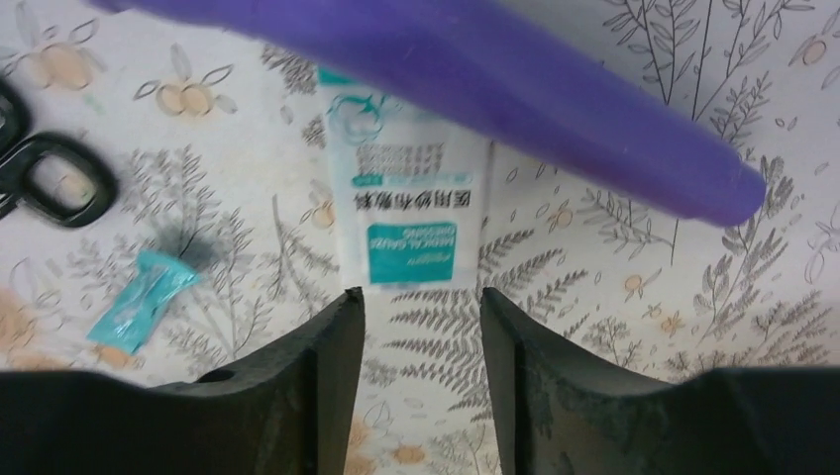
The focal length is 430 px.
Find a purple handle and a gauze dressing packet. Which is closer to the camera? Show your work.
Purple handle: at (453, 53), depth ≈ 10.7 cm
Gauze dressing packet: at (406, 160), depth ≈ 15.4 cm
Depths: 10.7 < 15.4
Closer to the camera: purple handle
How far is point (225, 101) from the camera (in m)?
0.139
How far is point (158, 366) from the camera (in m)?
0.207
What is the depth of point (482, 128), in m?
0.122
